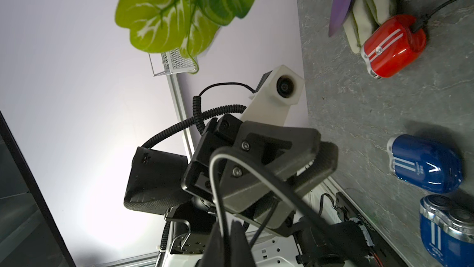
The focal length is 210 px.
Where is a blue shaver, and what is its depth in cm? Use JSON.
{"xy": [456, 234], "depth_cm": 21.0}
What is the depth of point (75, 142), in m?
0.683
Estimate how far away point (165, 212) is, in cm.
20.6
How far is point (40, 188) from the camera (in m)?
0.724
